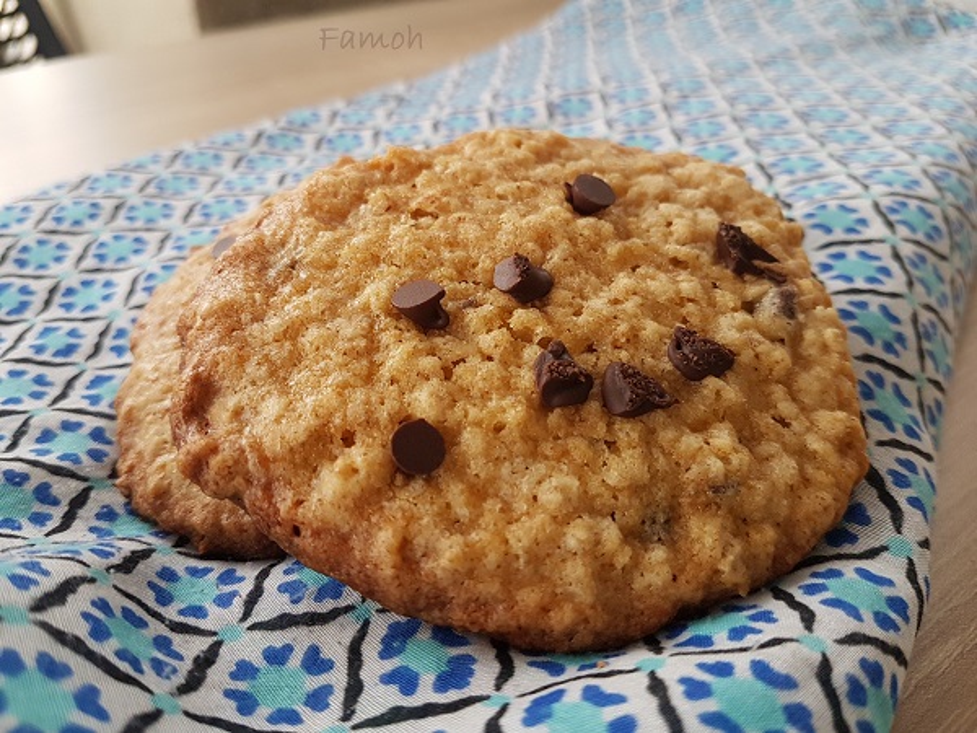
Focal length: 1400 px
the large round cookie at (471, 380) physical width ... 91 mm
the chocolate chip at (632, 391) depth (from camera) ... 185 mm
